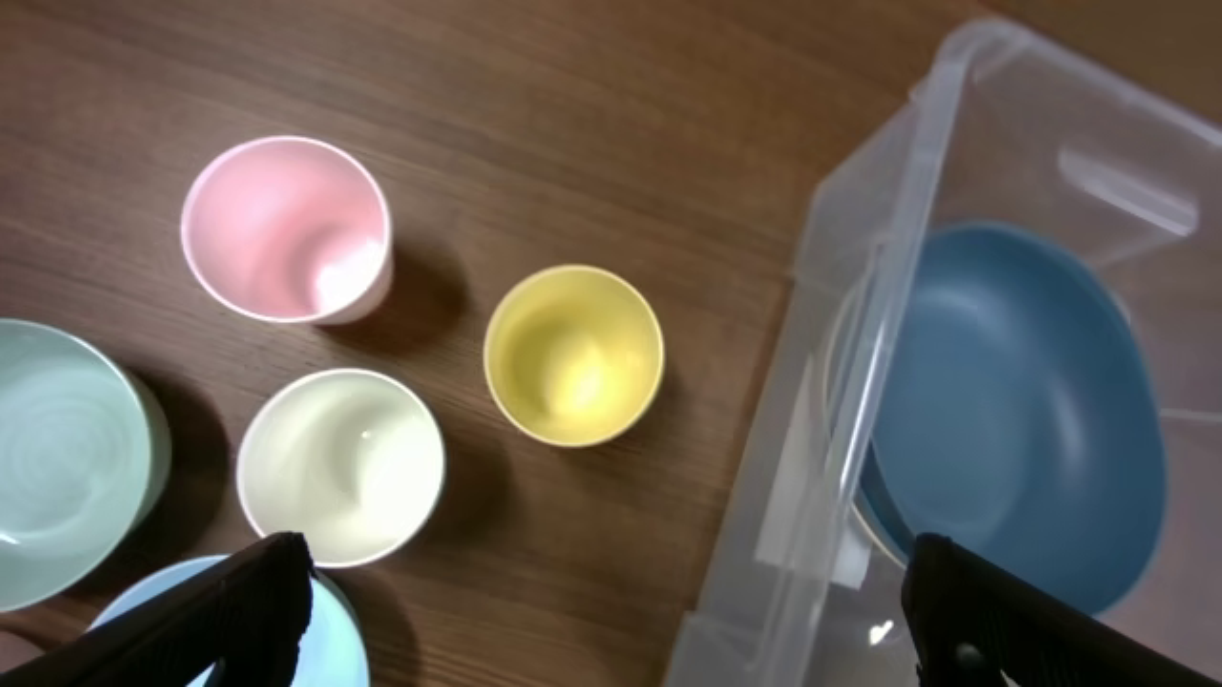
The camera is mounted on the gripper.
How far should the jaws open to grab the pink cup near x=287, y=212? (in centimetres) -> 9.3 cm
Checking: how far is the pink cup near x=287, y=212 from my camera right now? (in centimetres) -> 30.0 cm
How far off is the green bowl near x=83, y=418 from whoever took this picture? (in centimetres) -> 29.7 cm
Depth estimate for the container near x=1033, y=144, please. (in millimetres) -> 301 mm
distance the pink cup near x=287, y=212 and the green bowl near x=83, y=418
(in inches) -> 5.5 in
